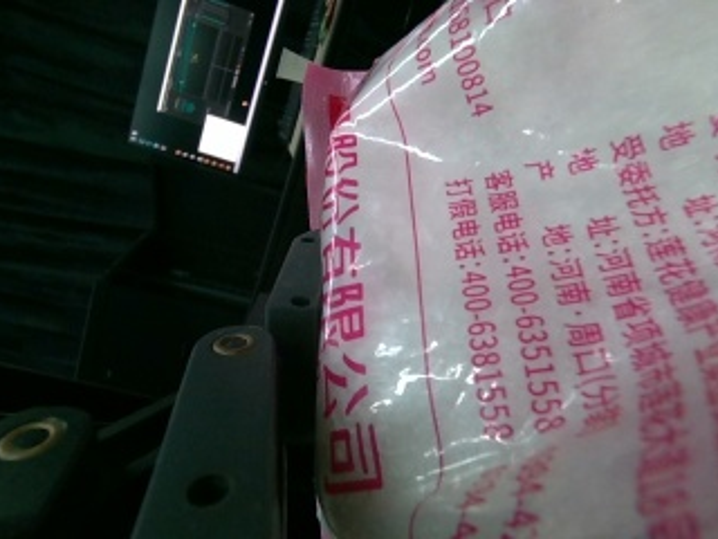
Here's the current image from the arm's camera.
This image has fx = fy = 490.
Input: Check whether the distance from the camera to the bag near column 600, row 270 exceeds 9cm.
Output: no
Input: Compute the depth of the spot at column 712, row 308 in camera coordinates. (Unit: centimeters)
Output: 6.6cm
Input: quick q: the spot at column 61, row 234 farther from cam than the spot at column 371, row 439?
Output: yes
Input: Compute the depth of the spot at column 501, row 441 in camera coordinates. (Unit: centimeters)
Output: 6.7cm
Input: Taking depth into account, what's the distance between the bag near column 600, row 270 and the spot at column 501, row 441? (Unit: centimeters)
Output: 3.1cm
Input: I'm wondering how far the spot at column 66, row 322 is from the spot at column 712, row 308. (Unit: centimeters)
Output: 216.9cm
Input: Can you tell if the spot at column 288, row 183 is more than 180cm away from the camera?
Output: no
